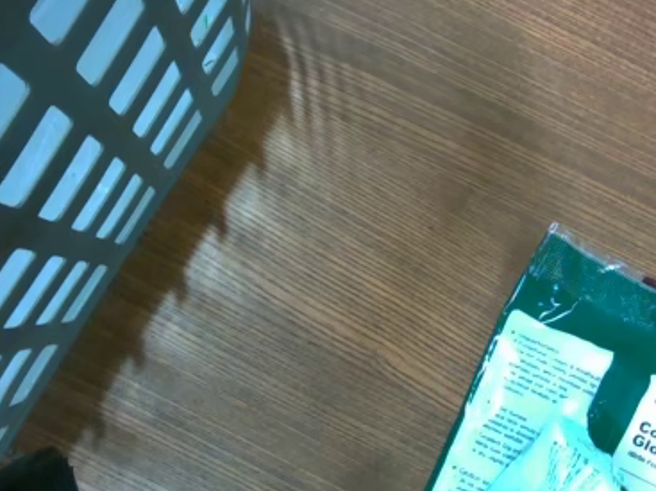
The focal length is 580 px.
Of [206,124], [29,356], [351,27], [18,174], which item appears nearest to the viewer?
[18,174]

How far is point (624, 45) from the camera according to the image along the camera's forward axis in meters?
0.297

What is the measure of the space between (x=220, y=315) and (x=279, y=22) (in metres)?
0.153

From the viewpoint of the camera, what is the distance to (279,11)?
0.310 meters

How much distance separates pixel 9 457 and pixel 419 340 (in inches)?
7.83

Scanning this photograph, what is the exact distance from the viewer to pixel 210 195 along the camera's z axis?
0.295 m

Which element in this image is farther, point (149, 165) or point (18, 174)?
point (149, 165)

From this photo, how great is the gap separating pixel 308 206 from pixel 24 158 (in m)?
0.158

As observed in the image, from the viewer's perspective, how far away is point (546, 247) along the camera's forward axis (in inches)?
11.00

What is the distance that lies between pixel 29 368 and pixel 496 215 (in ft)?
0.700

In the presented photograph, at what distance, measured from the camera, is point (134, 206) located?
0.234 m

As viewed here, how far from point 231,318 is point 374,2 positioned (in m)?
0.179

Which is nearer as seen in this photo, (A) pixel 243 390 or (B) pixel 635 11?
(A) pixel 243 390

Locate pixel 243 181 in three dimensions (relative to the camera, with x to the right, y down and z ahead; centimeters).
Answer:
(-4.1, -3.2, 29.5)

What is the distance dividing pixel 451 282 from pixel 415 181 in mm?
54

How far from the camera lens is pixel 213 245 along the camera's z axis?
0.953 feet

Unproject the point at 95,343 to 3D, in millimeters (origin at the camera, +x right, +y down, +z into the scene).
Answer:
(-110, 47, 285)

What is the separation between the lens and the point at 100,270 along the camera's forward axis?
0.777ft

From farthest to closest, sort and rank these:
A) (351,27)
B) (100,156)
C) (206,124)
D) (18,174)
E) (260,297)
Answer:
(351,27), (260,297), (206,124), (100,156), (18,174)

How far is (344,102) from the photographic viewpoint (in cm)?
30.0

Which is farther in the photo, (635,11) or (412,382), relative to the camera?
(635,11)

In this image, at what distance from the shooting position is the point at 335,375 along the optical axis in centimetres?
27.7

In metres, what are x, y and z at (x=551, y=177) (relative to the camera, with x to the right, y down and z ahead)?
(0.114, -0.034, 0.287)
